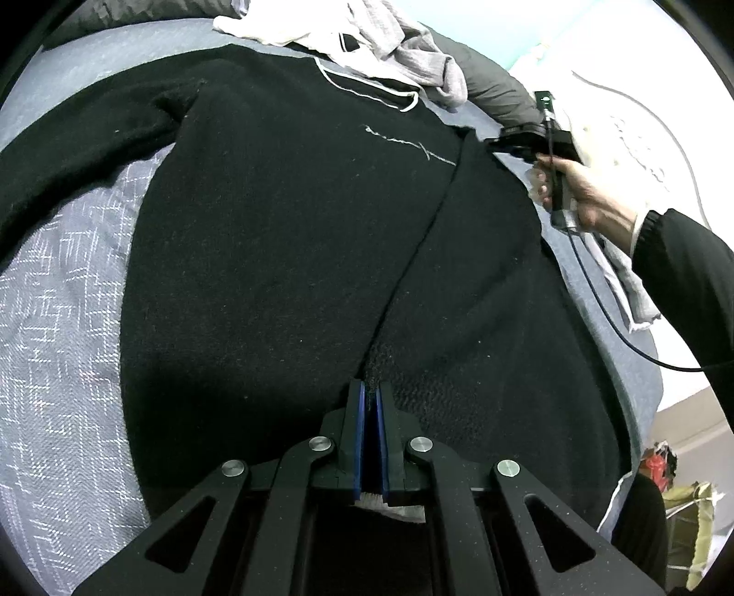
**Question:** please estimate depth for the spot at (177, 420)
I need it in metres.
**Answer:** Around 0.079 metres

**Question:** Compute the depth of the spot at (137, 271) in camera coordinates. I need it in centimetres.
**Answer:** Around 8.5 centimetres

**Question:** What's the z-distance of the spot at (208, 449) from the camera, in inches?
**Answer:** Around 3.2 inches

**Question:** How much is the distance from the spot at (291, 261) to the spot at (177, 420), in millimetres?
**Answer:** Around 88 millimetres

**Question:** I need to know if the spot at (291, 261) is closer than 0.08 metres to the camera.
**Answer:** No

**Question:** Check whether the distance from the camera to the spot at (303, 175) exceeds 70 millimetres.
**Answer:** Yes

